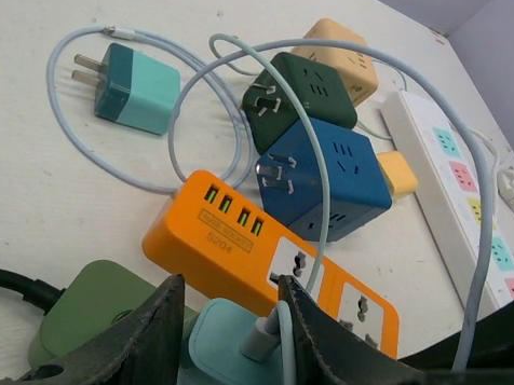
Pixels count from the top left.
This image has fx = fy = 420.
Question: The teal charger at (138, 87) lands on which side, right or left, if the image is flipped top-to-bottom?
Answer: left

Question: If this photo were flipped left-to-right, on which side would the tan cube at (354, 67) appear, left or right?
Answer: left

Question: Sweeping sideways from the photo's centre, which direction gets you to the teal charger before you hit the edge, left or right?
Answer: left

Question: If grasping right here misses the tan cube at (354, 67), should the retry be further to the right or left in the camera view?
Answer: right

